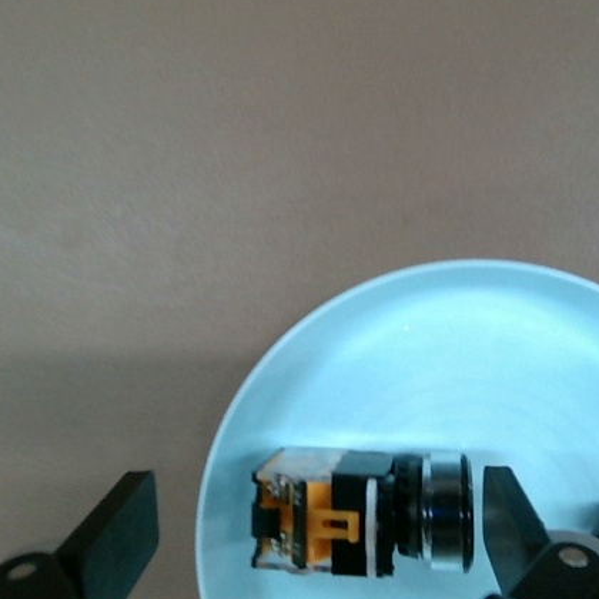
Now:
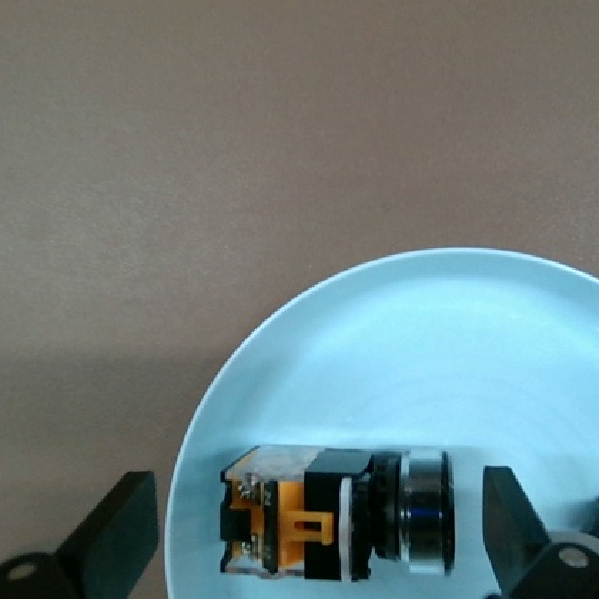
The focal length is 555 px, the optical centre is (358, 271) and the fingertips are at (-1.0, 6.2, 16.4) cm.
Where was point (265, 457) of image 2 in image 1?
[292, 458]
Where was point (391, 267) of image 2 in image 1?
[412, 278]
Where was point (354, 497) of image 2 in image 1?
[379, 498]
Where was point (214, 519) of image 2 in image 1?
[245, 517]
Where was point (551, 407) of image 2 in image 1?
[564, 412]
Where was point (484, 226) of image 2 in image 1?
[501, 238]
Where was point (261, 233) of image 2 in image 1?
[287, 243]
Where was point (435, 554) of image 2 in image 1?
[455, 552]
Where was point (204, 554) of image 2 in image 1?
[235, 550]
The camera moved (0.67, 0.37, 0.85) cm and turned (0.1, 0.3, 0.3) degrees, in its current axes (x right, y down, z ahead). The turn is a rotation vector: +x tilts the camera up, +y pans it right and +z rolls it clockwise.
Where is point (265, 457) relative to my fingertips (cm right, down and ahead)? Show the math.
In image 1: (292, 458)
Lens distortion: small
With the camera's turn undone = (292, 458) rotated by (-0.1, -0.3, -0.3) degrees = (290, 460)
Disparity in x = 290 - 265 = 25 px
Pixels from centre = 290 - 358 = -68 px
Depth = (focal length · move right - pixels from centre · move ahead) / disparity = (555 · 0.67 - (-68) · 0.85) / 25 = (371.85 - (-57.8)) / 25 = 429.65 / 25 = 17.2 cm
Right of the camera = (x - centre x) · depth / focal length = (265 - 358) · 17.2 / 555 = -2.9 cm
Down from the camera = (y - centre y) · depth / focal length = (457 - 271) · 17.2 / 555 = 5.8 cm
Offset = (right, down, depth) - fingertips = (-2.9, 5.8, 17.2) - (-1.0, 6.2, 16.4) = (-1.9, -0.4, 0.8) cm
Would closing now pinch that exact spot? maybe
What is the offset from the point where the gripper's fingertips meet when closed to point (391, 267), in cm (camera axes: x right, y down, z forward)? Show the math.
In image 1: (412, 278)
Lens distortion: small
With the camera's turn undone = (412, 278) rotated by (-0.1, -0.3, -0.3) degrees = (409, 279)
Disparity in x = 409 - 391 = 18 px
Pixels from centre = 409 - 358 = 51 px
Depth = (focal length · move right - pixels from centre · move ahead) / disparity = (555 · 0.67 - 51 · 0.85) / 18 = (371.85 - 43.35) / 18 = 328.5 / 18 = 18.2 cm
Right of the camera = (x - centre x) · depth / focal length = (391 - 358) · 18.2 / 555 = 1.1 cm
Down from the camera = (y - centre y) · depth / focal length = (267 - 271) · 18.2 / 555 = -0.1 cm
Offset = (right, down, depth) - fingertips = (1.1, -0.1, 18.2) - (-1.0, 6.2, 16.4) = (2.1, -6.3, 1.8) cm
Would closing now pinch that exact spot? no
